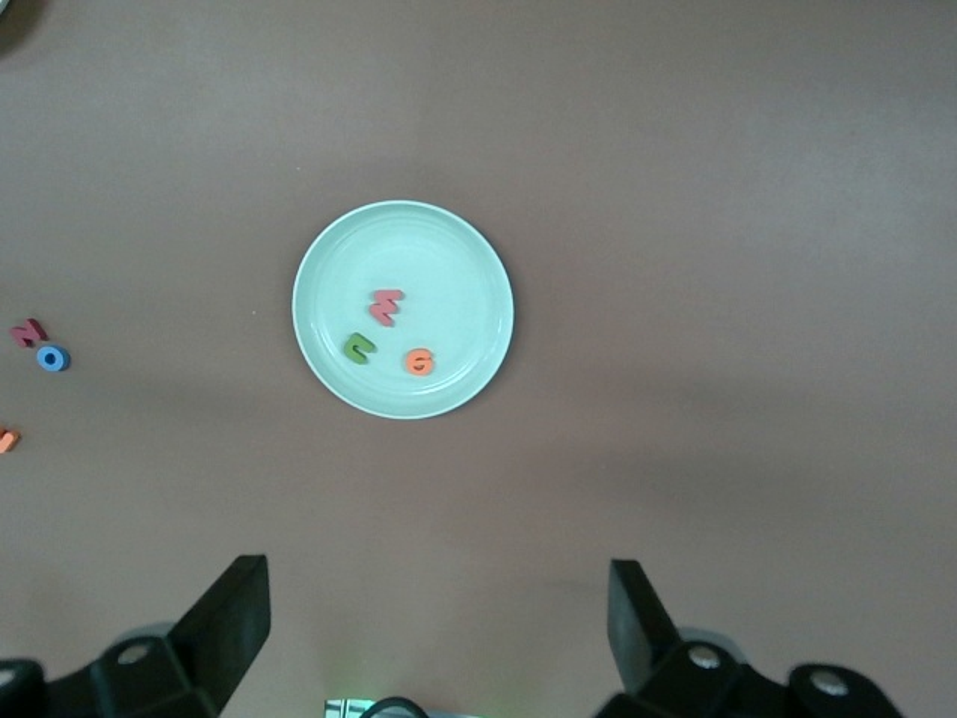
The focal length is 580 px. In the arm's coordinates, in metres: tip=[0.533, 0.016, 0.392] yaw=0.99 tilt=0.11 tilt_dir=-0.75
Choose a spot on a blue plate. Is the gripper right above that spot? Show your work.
Blue plate: at (416, 250)
Spot straight below the gripper: (473, 334)
Offset right in the picture ≈ -0.050 m
Offset up in the picture ≈ 0.077 m
Picture right, in the arm's axes = (cos(yaw), sin(yaw)) = (cos(0.99), sin(0.99)) = (0.549, 0.836)
Picture up, in the arm's axes = (-sin(yaw), cos(yaw)) = (-0.836, 0.549)
Move = offset right * picture right + offset up * picture up = -0.050 * (0.549, 0.836) + 0.077 * (-0.836, 0.549) = (-0.092, 0.000) m
Target = tip + move = (0.533, 0.016) + (-0.092, 0.000) = (0.441, 0.016) m
Distance to move = sqrt((-0.092)^2 + 0.000^2) = 0.092 m
Lined up (within 0.02 m)? 0.092 >= 0.02, so no
